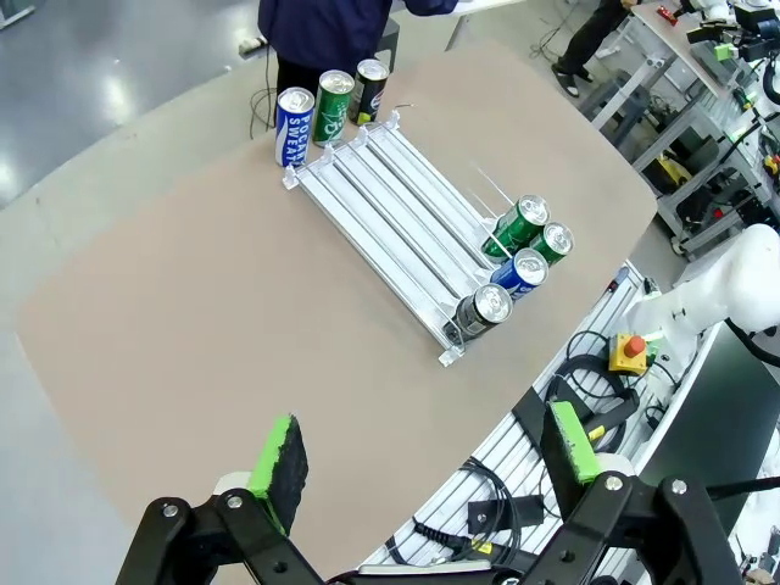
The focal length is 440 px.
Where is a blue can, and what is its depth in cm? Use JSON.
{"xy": [521, 273], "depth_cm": 54.5}
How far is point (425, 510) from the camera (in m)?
0.688
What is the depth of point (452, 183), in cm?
74.8
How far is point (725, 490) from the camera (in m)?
0.456
